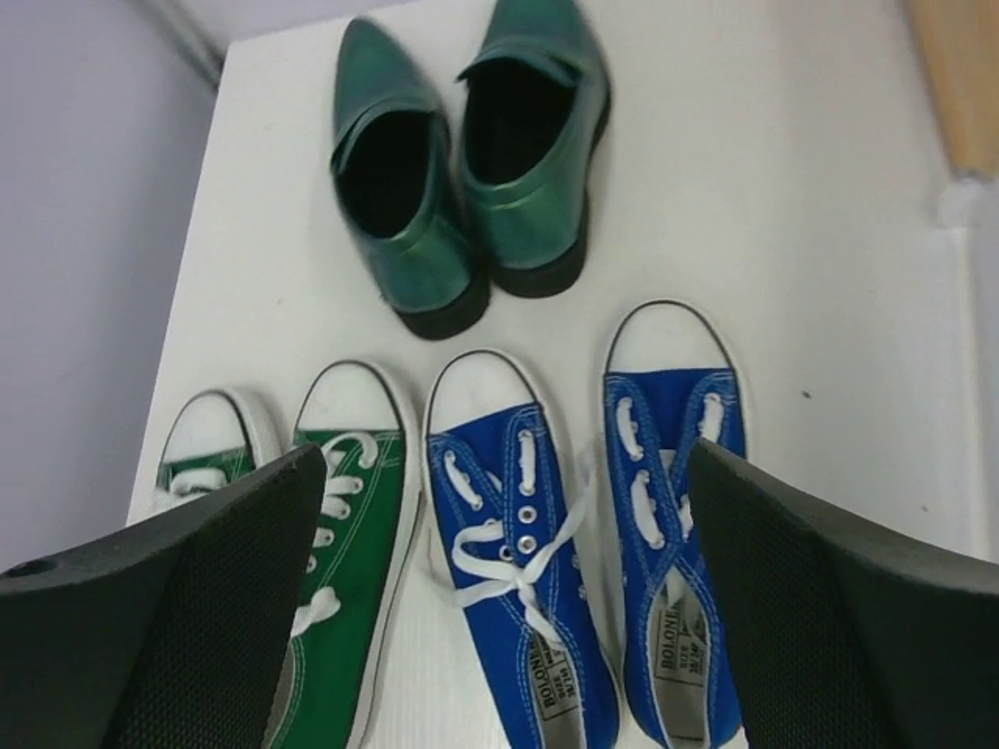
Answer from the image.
For the green white-toed sneaker @ (x=223, y=436) to end up at the shoe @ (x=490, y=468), does it shift right or left?
right
Which side of the frame must the blue canvas sneaker @ (x=671, y=386) be shifted toward so it is in line with the gripper?
left
